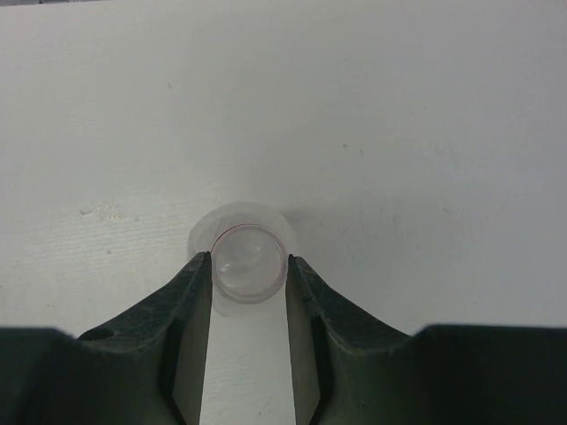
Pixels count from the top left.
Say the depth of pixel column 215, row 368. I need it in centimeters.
Roughly 35 cm.
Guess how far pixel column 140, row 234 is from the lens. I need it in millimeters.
Roughly 349 mm.
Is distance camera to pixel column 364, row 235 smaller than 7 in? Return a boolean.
False
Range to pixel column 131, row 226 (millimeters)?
Roughly 348 mm.
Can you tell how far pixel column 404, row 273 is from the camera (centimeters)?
Roughly 39 cm.
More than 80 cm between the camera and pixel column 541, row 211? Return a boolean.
False
